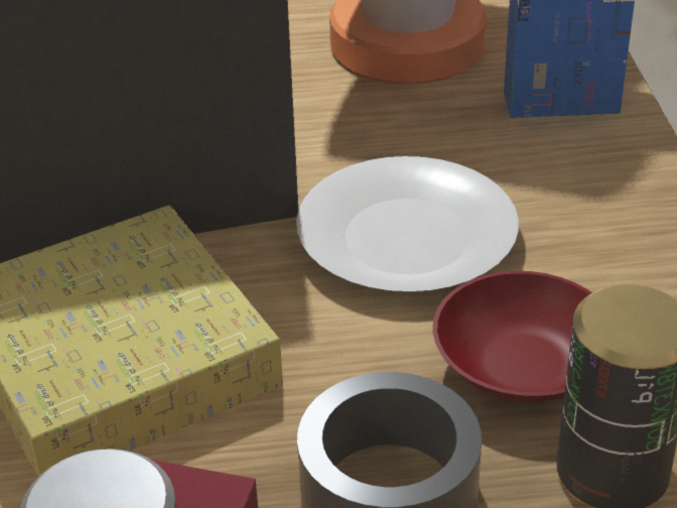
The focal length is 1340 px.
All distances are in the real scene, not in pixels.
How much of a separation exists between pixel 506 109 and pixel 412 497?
1.537ft

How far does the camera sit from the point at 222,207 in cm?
96.9

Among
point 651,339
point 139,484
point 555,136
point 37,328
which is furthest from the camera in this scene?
point 555,136

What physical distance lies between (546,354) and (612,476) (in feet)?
0.45

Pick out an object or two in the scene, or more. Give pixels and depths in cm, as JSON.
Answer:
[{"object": "plate", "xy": [407, 224], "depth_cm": 97.4}, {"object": "can", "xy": [625, 395], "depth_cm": 70.2}, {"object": "box", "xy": [113, 339], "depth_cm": 82.9}]

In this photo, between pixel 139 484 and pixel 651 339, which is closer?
pixel 139 484

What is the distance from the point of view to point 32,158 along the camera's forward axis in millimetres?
907

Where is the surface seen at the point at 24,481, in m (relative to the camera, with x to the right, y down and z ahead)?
(-0.186, 0.135, 0.795)

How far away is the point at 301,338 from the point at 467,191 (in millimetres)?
189

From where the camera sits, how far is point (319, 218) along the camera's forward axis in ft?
3.17

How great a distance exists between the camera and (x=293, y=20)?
1223mm

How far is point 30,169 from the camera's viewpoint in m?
0.91

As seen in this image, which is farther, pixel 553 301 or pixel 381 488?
pixel 553 301

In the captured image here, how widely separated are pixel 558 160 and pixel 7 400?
469 millimetres

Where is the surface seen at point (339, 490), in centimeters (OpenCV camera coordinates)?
(0.0, 12.7, 72.0)

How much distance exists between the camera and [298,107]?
1.11 metres

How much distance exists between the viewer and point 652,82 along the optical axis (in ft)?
7.53

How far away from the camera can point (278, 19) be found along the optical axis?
88.7cm
